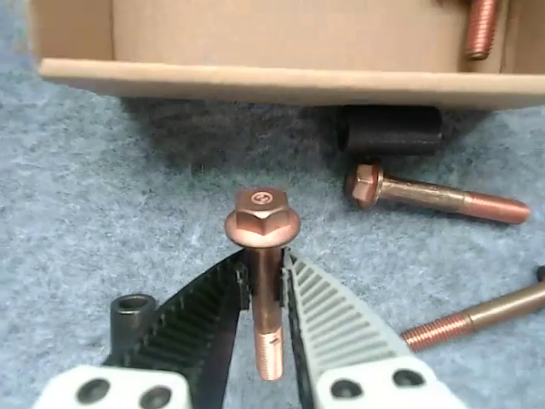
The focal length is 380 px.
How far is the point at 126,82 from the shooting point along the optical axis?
0.10m

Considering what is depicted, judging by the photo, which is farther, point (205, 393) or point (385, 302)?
point (385, 302)

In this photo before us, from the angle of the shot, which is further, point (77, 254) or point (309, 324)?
point (77, 254)

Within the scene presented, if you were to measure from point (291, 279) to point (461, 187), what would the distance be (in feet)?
0.29

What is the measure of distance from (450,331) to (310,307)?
90mm

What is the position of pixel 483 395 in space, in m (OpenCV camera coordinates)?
(0.095, 0.086, 0.174)

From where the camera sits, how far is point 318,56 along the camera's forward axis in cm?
14.7

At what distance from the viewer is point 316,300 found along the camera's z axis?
10.6 centimetres

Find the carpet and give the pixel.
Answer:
(103,188)

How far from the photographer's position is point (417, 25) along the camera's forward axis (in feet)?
0.47

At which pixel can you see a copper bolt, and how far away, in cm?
(262,223), 11.0 cm

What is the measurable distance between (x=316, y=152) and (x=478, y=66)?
69 mm

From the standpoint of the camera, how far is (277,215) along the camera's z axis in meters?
0.11

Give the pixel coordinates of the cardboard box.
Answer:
(256, 81)

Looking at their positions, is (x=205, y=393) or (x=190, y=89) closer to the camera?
(x=205, y=393)

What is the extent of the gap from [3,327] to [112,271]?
5.5 cm

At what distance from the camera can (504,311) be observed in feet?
0.52

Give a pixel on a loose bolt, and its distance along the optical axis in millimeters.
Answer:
[434, 196], 150 millimeters

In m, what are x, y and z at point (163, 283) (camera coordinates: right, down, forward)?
(-0.046, 0.034, 0.164)

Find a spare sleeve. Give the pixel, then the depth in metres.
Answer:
(391,129), 0.139 metres

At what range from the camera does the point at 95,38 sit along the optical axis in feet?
0.41

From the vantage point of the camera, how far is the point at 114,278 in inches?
6.45
